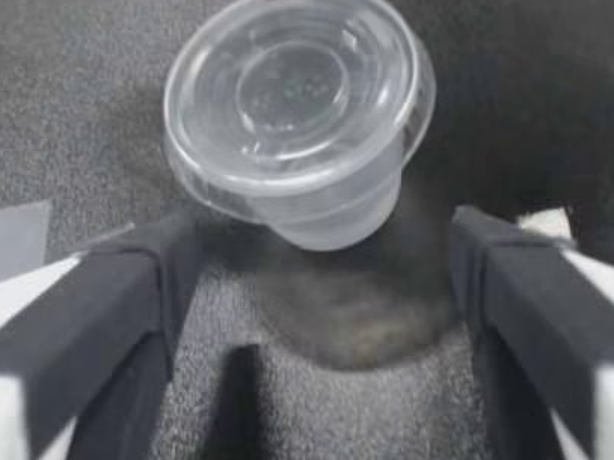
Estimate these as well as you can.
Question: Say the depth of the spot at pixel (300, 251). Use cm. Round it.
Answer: roughly 17 centimeters

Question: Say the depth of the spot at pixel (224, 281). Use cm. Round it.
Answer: roughly 17 centimeters

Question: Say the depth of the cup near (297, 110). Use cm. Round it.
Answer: roughly 14 centimeters

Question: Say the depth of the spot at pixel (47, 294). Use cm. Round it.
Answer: roughly 9 centimeters

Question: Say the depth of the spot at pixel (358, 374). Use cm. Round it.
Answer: roughly 16 centimeters

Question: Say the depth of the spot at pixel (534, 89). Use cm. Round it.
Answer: roughly 18 centimeters

